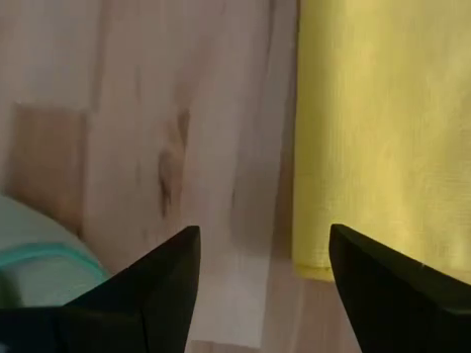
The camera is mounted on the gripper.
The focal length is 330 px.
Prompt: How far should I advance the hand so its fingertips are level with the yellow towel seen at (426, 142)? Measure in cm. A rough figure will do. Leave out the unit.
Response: 5

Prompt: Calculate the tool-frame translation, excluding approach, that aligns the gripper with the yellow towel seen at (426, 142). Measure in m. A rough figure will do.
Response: 0.07 right; 0.02 up

